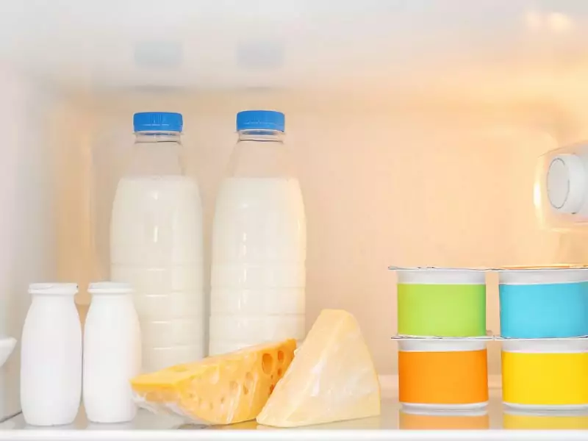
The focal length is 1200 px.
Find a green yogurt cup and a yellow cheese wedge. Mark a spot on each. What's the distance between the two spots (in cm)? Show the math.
Green yogurt cup: at (441, 302), depth ≈ 88.2 cm
Yellow cheese wedge: at (217, 385), depth ≈ 82.7 cm
Difference across the image ≈ 16.9 cm
Depth difference = 88.2 − 82.7 = 5.5 cm
Total distance = √(difference across the image² + depth difference²) = √(16.9² + 5.5²) = 17.8 cm
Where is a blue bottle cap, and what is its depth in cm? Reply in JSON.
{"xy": [158, 121], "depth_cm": 94.3}
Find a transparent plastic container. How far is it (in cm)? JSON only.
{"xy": [161, 242], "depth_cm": 93.8}
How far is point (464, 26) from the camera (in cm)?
82.7
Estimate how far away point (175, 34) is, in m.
0.85
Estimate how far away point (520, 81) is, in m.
0.96
